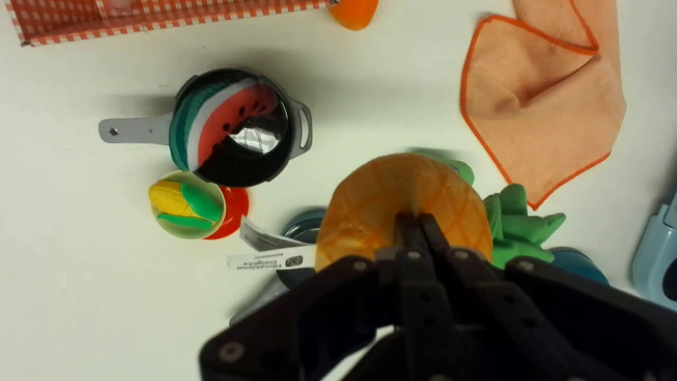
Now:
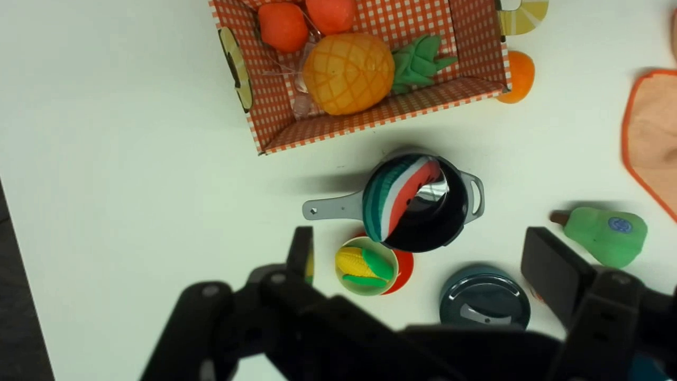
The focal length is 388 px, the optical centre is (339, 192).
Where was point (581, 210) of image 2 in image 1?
[417, 154]
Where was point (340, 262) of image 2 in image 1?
[154, 198]
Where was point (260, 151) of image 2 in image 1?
[23, 40]
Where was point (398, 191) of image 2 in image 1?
[211, 112]
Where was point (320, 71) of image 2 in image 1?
out of view
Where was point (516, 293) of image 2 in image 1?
hidden
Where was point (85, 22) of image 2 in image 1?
out of view
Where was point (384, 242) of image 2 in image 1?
[196, 173]
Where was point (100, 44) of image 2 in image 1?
out of view
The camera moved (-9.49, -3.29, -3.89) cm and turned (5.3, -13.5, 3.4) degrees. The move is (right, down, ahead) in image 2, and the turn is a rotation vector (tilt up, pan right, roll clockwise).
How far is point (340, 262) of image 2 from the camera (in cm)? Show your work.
Same point in image 1: (154, 198)
Lens distortion: small
Without the rotation = (154, 198) rotated by (-5.3, 13.5, -3.4) degrees = (257, 240)
Disparity in x = 257 − 340 = -83 px
Pixels from centre = 257 − 339 = -82 px
Depth = (focal length × move right − pixels from centre × move ahead) ÷ disparity = (388 × (-9.49) − (-82) × (-3.89)) ÷ (-83) = (-3682.12 − 318.98) ÷ (-83) = -4001.1 ÷ (-83) = 48.2 cm
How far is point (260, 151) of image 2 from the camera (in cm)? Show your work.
Same point in image 1: (23, 40)
Lens distortion: small
Without the rotation = (23, 40) rotated by (-5.3, 13.5, -3.4) degrees = (153, 111)
Disparity in x = 153 − 260 = -107 px
Pixels from centre = 153 − 339 = -186 px
Depth = (focal length × move right − pixels from centre × move ahead) ÷ disparity = (388 × (-9.49) − (-186) × (-3.89)) ÷ (-107) = (-3682.12 − 723.54) ÷ (-107) = -4405.66 ÷ (-107) = 41.2 cm
